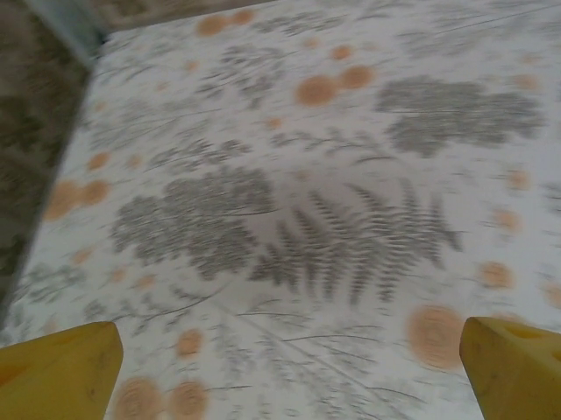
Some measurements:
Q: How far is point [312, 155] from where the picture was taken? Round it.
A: 0.30 m
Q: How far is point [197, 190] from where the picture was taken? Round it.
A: 0.31 m
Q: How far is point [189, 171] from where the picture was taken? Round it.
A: 0.33 m
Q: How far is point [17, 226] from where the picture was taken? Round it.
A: 0.39 m
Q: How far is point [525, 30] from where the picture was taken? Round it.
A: 0.31 m
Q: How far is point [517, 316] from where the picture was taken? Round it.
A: 0.22 m
